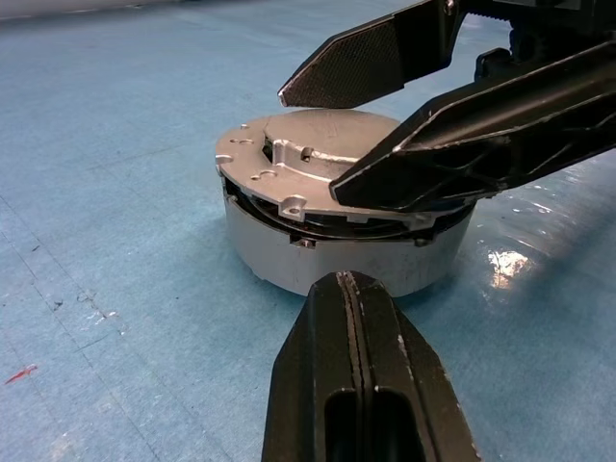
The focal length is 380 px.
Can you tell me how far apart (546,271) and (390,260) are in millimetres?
87

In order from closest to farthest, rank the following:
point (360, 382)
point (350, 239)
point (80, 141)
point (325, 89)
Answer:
point (360, 382) < point (350, 239) < point (325, 89) < point (80, 141)

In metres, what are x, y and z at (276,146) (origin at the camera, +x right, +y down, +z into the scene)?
(-0.011, -0.029, 0.119)

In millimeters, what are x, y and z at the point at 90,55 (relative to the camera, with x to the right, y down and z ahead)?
(-210, -175, 351)

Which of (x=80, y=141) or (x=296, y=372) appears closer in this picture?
(x=296, y=372)

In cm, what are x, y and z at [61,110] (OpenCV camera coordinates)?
(-17.4, -9.0, 25.7)

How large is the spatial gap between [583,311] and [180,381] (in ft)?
0.478

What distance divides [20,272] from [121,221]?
42 millimetres

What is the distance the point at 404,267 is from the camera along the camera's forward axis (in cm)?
11.6

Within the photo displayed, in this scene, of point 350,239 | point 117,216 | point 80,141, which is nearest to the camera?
point 350,239

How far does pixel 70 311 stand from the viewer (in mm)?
131

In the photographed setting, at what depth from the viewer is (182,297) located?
138 millimetres

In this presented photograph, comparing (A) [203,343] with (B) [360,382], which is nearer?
(B) [360,382]

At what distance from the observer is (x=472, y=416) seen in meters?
0.110

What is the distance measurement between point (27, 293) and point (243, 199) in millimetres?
90

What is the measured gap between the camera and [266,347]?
12.4cm

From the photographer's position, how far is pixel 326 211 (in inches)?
3.95

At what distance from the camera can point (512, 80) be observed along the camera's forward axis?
0.259 ft

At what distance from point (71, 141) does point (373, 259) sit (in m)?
0.208

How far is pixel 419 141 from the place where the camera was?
0.081 metres

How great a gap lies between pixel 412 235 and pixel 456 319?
0.043 meters

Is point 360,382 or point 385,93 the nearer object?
point 360,382

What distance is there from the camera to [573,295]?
14.9cm
